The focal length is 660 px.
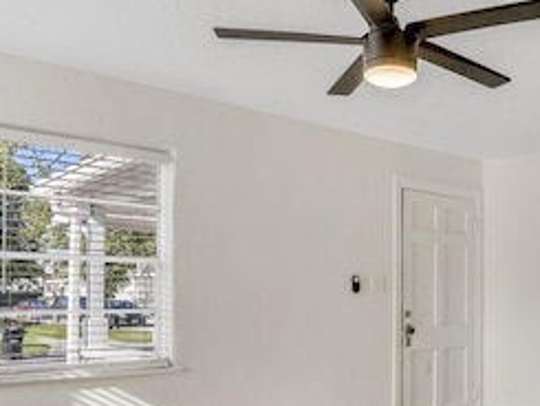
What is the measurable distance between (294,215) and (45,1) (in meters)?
2.24

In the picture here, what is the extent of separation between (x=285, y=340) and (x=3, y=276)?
1858mm

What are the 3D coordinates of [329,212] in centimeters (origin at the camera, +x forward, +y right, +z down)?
(531, 49, 8)

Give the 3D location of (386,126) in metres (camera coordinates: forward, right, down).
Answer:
(5.29, 0.94, -0.59)

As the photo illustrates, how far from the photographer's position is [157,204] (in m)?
4.64

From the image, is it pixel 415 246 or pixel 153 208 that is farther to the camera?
pixel 415 246

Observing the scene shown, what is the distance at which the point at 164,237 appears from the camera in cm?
462

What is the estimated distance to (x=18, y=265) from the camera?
4.17 m

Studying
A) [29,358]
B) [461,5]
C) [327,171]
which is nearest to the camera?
[461,5]

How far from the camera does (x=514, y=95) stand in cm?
426

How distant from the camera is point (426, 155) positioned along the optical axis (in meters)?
5.98

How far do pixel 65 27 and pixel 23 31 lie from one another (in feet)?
0.83

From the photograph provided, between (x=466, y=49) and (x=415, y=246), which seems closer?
(x=466, y=49)

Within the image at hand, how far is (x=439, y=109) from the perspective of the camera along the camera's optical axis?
15.5 feet

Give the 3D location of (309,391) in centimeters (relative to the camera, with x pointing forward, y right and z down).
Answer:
(503, 30, 145)

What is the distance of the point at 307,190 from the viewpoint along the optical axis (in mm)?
5216

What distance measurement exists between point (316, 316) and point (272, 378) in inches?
23.6

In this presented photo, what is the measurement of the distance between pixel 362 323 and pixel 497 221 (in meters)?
1.85

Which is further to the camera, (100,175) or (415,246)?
(415,246)

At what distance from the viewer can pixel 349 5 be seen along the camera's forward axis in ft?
10.3

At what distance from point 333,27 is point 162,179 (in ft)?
5.80

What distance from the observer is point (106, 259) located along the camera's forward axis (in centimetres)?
439

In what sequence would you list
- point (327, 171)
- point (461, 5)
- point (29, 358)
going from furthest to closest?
point (327, 171) > point (29, 358) > point (461, 5)
